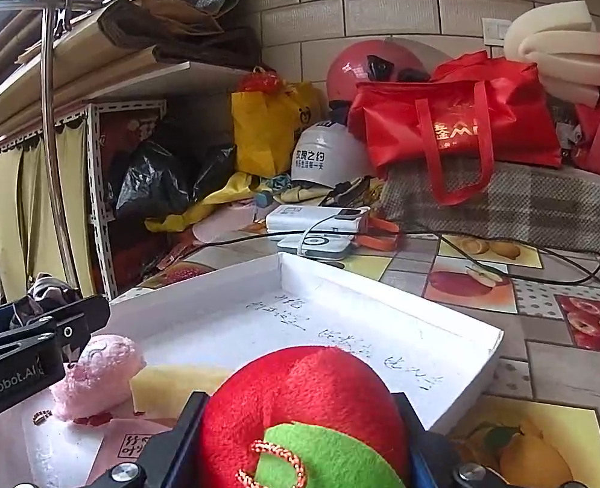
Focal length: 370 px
Range to point x=263, y=297? I need it in centimeters. Return JSON.
=> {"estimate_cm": 38.4}
Range to point x=214, y=403? I need it in centimeters. Return JSON.
=> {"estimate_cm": 9.7}
Range to point x=263, y=114? I need it in centimeters. Return JSON.
=> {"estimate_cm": 85.3}
Range to point x=148, y=81? I need it in centimeters. Return JSON.
=> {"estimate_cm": 79.5}
Range to point x=109, y=476? I need it in centimeters. Return JSON.
=> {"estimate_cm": 6.4}
Range to point x=353, y=237? I need it in centimeters. Return JSON.
=> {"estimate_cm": 53.5}
What's the range from the camera to point x=305, y=478? I need it in centimeters. Return JSON.
=> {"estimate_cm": 6.8}
